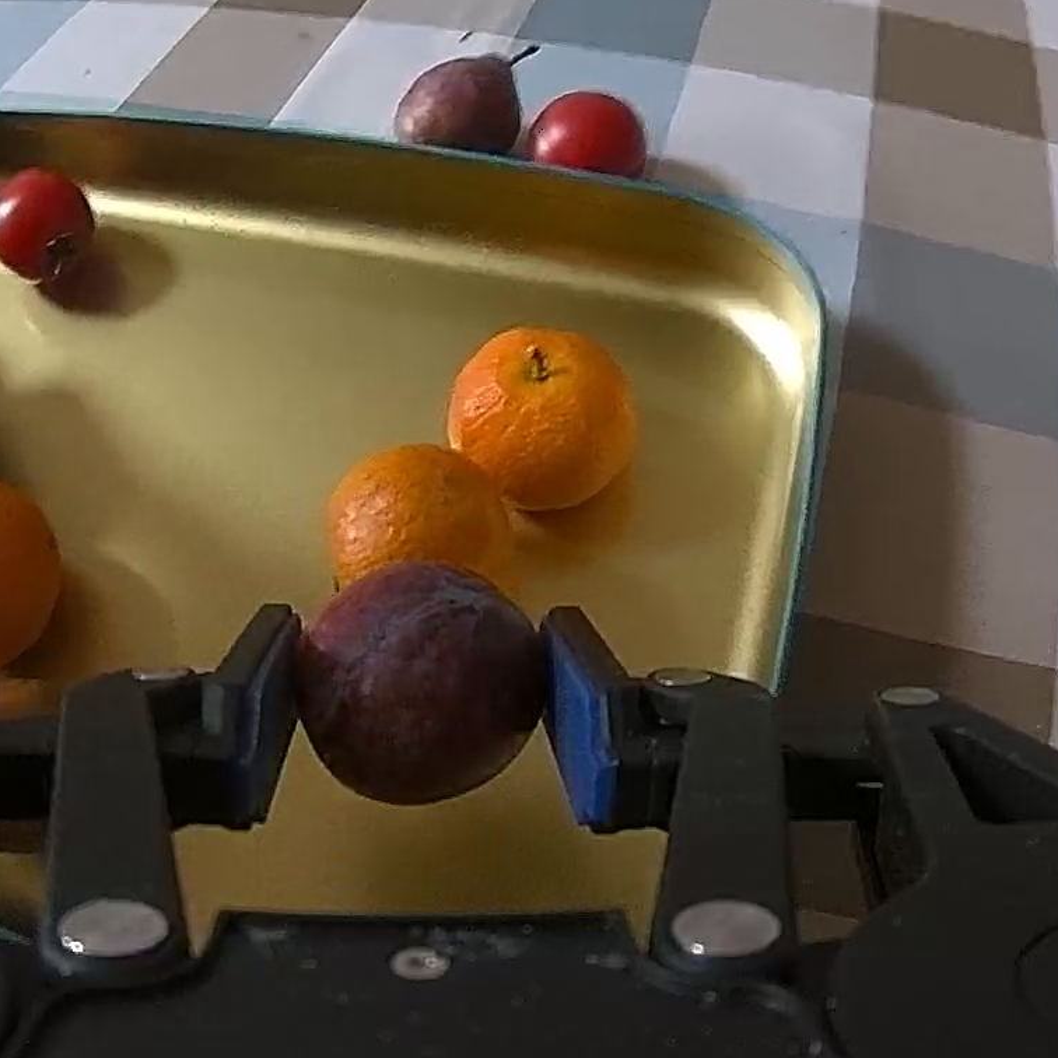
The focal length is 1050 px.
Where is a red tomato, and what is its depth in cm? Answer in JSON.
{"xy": [37, 224], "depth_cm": 28.7}
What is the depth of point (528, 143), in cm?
29.5
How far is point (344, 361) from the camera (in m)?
0.272
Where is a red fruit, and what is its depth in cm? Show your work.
Location: (581, 129)
Endpoints: (531, 121), (645, 139)
Apparent span = √((645 − 531)² + (139 − 121)²) = 115 px
True span ≈ 3.3 cm
Distance from the camera = focal length × true span / apparent span = 1050 × 3.3 / 115 = 30.1 cm
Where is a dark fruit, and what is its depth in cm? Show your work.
Location: (417, 679)
Endpoints: (330, 769), (504, 596)
Apparent span = √((504 − 330)² + (769 − 596)²) = 245 px
True span ≈ 3.1 cm
Distance from the camera = focal length × true span / apparent span = 1050 × 3.1 / 245 = 13.3 cm
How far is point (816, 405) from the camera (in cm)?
20.5
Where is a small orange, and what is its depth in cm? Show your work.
Location: (410, 503)
Endpoints: (325, 515), (507, 513)
Apparent span = √((507 − 325)² + (515 − 513)²) = 182 px
True span ≈ 3.6 cm
Distance from the camera = focal length × true span / apparent span = 1050 × 3.6 / 182 = 20.8 cm
